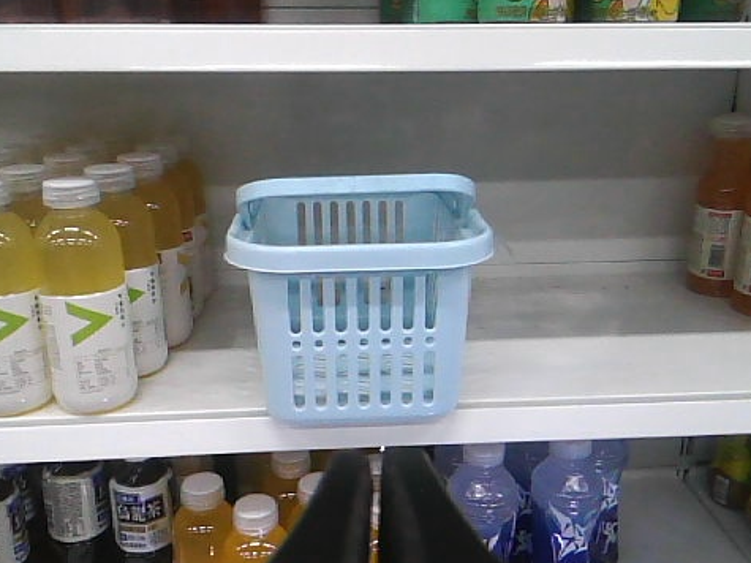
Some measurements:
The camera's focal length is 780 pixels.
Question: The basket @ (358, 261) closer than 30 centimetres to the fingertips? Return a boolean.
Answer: false

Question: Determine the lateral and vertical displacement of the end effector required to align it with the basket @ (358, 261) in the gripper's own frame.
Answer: left 0.5 centimetres; down 9.7 centimetres

